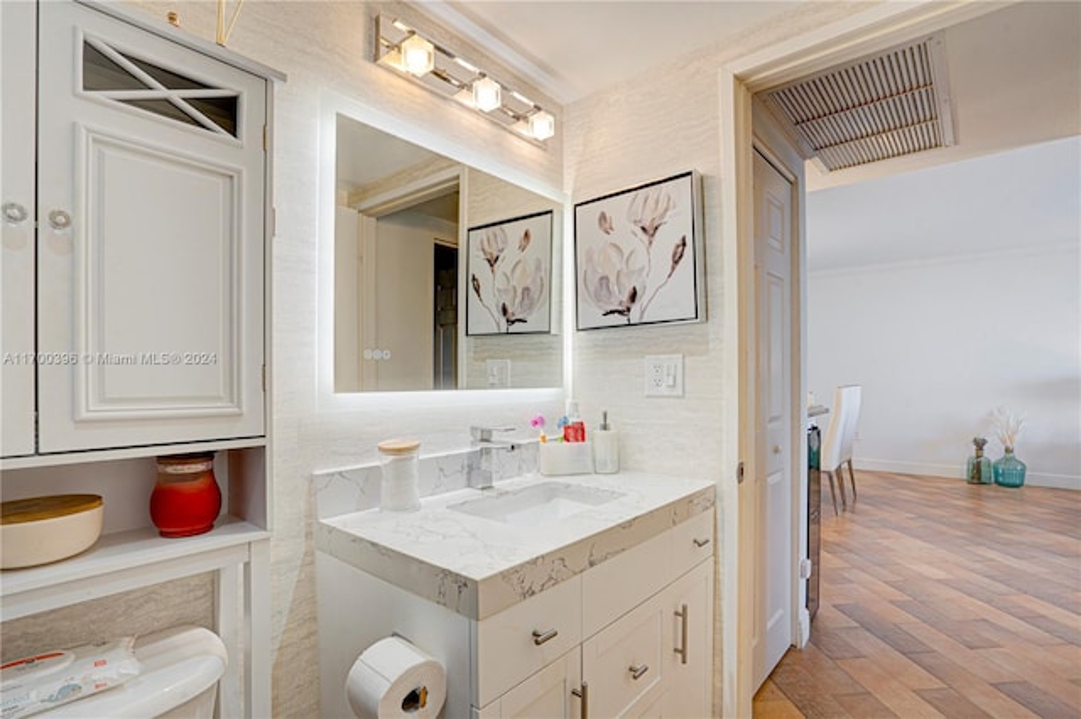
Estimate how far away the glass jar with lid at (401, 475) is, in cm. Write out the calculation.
Opposite edges: (398, 439), (398, 511)
Actual size ≈ 18.3 cm
Size in pixels = 511 − 439 = 72 px
Focal length ≈ 540 px
Distance from the camera = focal length × actual size / size in pixels = 540 × 18.3 / 72 = 137.2 cm
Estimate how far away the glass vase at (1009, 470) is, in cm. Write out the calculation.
Opposite edges: (1009, 447), (1009, 487)
Actual size ≈ 39.3 cm
Size in pixels = 487 − 447 = 40 px
Distance from the camera = focal length × actual size / size in pixels = 540 × 39.3 / 40 = 530.5 cm
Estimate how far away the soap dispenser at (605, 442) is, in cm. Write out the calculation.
Opposite edges: (604, 410), (607, 474)
Actual size ≈ 21.8 cm
Size in pixels = √((607 − 604)² + (474 − 410)²) = 64 px
Distance from the camera = focal length × actual size / size in pixels = 540 × 21.8 / 64 = 183.9 cm
